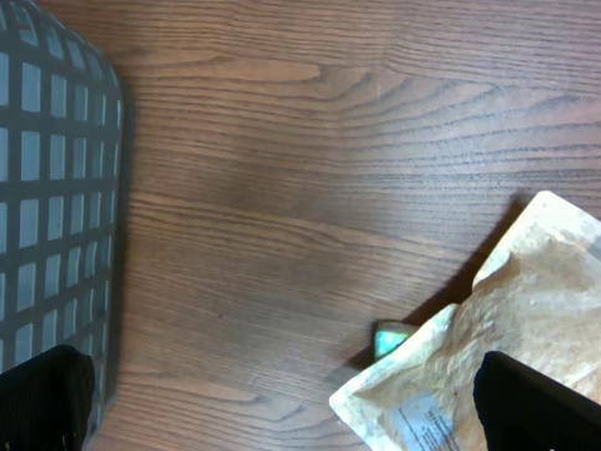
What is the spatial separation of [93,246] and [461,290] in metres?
0.281

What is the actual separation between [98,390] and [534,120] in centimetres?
40.1

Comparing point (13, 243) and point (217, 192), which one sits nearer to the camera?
point (13, 243)

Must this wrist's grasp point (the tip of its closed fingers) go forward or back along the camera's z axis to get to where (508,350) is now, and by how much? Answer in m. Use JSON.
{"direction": "forward", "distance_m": 0.154}

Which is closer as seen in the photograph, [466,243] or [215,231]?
[466,243]

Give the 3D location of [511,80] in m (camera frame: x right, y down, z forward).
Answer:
(0.154, -0.106, 0.304)

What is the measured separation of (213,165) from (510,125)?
0.232 metres

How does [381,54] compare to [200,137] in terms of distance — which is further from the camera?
[200,137]

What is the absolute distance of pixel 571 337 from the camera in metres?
0.234

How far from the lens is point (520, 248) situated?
287mm

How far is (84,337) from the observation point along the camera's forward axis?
0.953 ft

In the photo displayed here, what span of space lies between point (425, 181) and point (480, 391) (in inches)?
9.48

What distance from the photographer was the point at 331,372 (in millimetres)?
349

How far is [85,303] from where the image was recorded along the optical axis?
28.6 cm

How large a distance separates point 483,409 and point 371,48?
28.2 centimetres

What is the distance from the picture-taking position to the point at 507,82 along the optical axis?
304mm

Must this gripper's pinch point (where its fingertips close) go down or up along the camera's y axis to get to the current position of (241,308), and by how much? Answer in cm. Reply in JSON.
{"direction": "down", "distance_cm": 3.8}

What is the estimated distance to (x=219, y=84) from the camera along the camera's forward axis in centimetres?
33.1

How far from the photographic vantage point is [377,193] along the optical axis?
12.82 inches

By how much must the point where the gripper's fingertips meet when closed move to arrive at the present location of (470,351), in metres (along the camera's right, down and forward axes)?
(0.116, 0.048, 0.175)

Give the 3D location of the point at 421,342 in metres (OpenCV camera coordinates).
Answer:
(0.088, 0.086, 0.302)

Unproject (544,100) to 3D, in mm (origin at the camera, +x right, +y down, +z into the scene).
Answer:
(176, -91, 303)

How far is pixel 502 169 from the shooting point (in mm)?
312

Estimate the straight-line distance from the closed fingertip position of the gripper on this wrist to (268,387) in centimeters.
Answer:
28.6

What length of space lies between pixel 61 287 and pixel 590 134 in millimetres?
380
